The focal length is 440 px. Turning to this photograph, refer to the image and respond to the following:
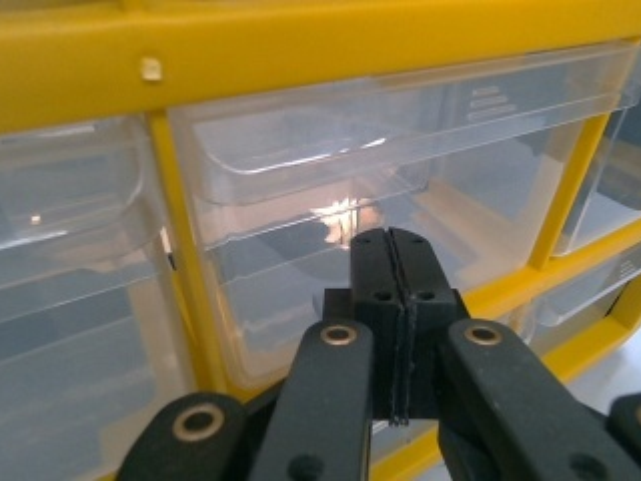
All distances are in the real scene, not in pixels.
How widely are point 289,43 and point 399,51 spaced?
21 millimetres

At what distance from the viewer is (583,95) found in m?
0.106

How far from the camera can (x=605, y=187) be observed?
0.522 ft

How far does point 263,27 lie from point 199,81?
0.040 ft

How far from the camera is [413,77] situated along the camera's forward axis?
0.081 metres

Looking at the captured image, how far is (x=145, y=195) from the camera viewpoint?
0.067 meters

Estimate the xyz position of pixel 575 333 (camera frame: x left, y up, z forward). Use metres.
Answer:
(-0.154, -0.056, 0.254)

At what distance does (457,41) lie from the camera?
80mm

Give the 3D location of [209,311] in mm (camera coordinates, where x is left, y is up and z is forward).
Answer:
(21, -13, 83)

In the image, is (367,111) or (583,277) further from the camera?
(583,277)

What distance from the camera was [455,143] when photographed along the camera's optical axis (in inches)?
3.67

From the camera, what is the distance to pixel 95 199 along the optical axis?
0.063 m

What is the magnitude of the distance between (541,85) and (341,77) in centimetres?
5.5

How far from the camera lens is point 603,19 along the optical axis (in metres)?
0.097

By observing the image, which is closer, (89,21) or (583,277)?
(89,21)

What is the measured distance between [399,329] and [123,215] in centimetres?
5.0

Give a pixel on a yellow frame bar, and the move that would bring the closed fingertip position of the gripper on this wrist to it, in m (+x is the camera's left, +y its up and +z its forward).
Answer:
[177,241], offset (0.040, 0.007, -0.036)

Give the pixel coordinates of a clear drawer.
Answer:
(397,201)
